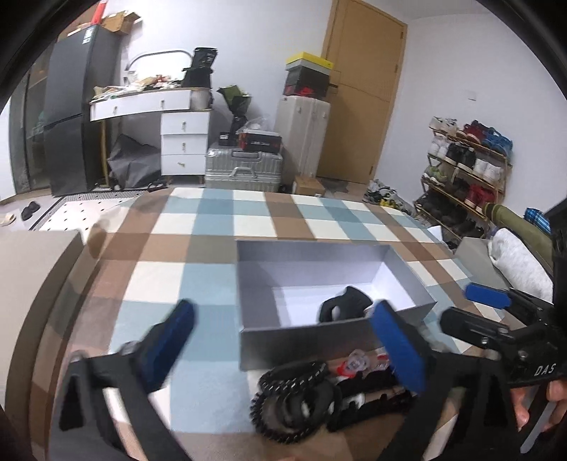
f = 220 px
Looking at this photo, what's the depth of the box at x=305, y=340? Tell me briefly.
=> Close to 13.9cm.
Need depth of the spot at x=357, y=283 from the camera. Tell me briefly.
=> Roughly 25.9cm from the viewpoint.
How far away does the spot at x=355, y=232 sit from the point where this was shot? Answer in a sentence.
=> The spot at x=355, y=232 sits about 39.0cm away.
